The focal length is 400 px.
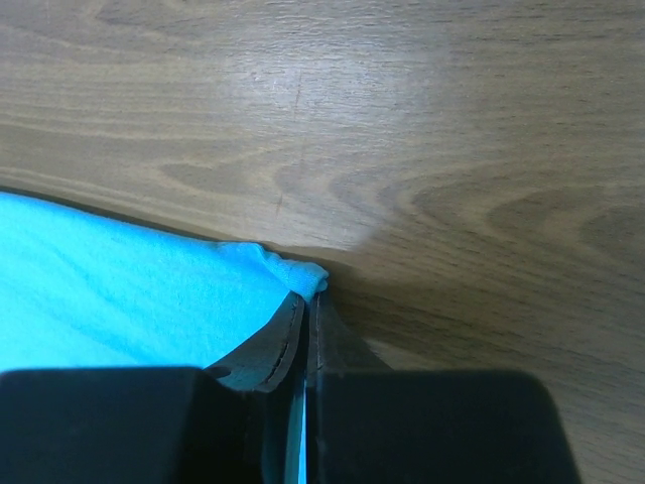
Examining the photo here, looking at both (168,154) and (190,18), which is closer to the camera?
(190,18)

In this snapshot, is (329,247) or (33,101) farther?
(33,101)

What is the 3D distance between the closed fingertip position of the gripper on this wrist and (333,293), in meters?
0.009

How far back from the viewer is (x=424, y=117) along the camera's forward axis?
0.12 m

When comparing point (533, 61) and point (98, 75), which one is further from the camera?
point (98, 75)

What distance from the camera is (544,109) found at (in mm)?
101

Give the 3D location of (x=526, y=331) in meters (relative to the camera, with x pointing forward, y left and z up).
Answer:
(0.121, -0.062, -0.026)

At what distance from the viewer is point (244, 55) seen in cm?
13.5

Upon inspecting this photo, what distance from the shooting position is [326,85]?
4.93 inches

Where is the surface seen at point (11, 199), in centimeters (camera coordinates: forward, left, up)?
(22.6, 17.9, 2.6)

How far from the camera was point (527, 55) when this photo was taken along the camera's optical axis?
0.10 metres

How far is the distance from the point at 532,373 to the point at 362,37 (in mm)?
115

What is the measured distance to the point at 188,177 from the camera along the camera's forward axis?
0.17 m

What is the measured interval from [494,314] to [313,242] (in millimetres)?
65

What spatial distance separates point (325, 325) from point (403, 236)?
4.3 cm

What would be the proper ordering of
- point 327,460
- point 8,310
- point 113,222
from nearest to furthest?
1. point 327,460
2. point 113,222
3. point 8,310

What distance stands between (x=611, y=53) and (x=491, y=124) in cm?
2.9

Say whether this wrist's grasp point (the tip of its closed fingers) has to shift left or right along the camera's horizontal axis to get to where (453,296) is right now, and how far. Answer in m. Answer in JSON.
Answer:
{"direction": "right", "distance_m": 0.047}

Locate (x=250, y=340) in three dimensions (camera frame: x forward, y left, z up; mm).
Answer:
(95, 18, -23)

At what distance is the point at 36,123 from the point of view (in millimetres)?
199

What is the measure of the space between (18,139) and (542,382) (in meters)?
0.27

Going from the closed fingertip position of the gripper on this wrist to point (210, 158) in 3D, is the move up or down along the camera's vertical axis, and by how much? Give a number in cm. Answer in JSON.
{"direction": "up", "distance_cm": 5.3}

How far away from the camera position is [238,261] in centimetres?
16.4

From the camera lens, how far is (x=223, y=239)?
0.548 feet

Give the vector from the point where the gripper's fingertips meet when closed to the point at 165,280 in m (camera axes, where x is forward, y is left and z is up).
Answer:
(0.038, 0.069, 0.002)

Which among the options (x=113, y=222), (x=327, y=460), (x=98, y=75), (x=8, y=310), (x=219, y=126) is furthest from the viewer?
(x=8, y=310)
